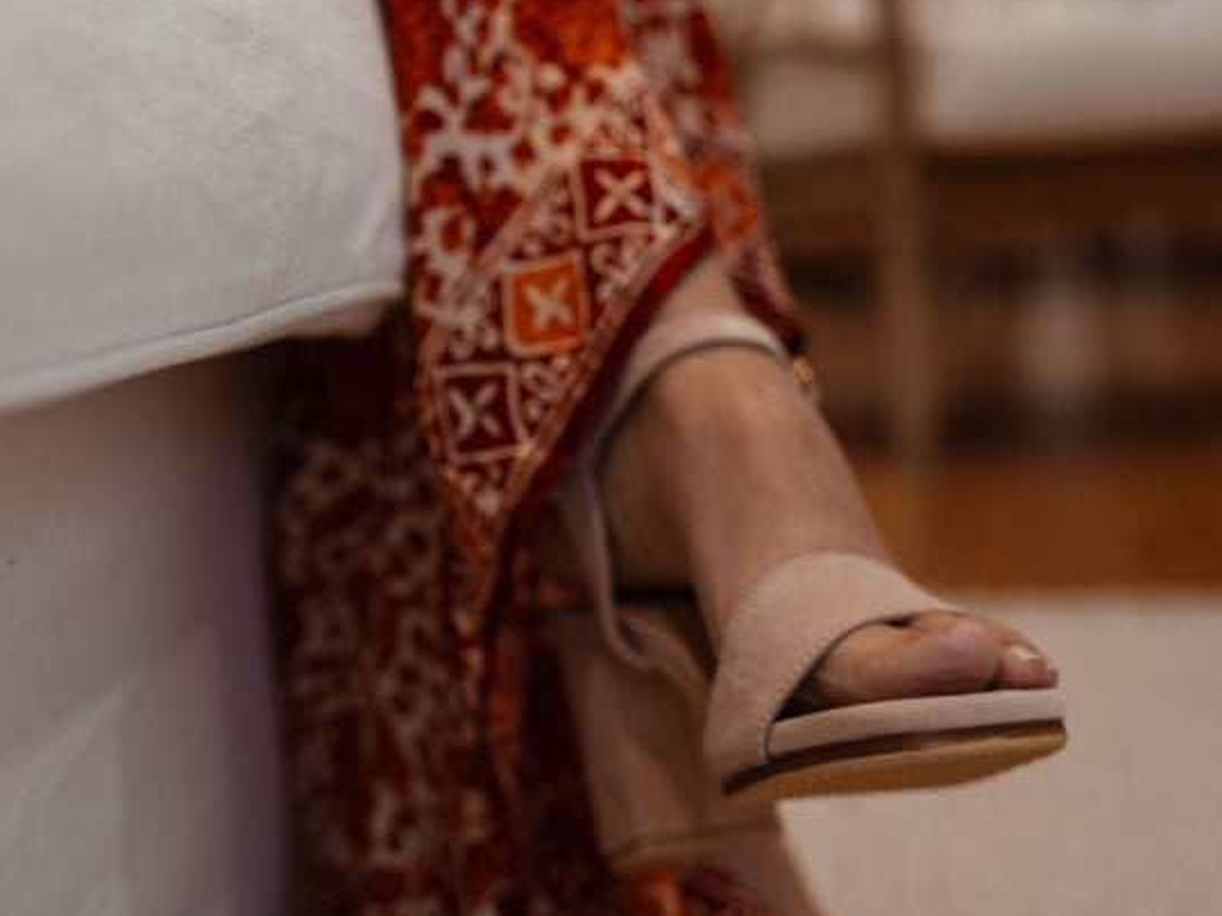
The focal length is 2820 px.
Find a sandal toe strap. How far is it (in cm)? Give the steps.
Position in the image: (794, 642)
Opposite edges: (706, 758), (873, 558)
Span in pixels = √((873 - 706)² + (758 - 558)²) = 261 px
Real span ≈ 9.4 cm
Depth = focal length × real span / span in pixels = 2820 × 9.4 / 261 = 101.6 cm
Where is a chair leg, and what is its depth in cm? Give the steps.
Position in the image: (907, 314)
Opposite edges: (898, 155), (914, 465)
Span in pixels = √((914 - 898)² + (465 - 155)²) = 310 px
Real span ≈ 28.2 cm
Depth = focal length × real span / span in pixels = 2820 × 28.2 / 310 = 256.5 cm
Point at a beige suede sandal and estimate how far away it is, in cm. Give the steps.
Position in the image: (783, 642)
Opposite edges: (579, 461), (955, 783)
Span in pixels = √((955 - 579)² + (783 - 461)²) = 495 px
Real span ≈ 17.7 cm
Depth = focal length × real span / span in pixels = 2820 × 17.7 / 495 = 100.8 cm
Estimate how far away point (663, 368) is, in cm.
111.3
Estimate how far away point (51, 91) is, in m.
0.835
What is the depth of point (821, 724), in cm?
99.1
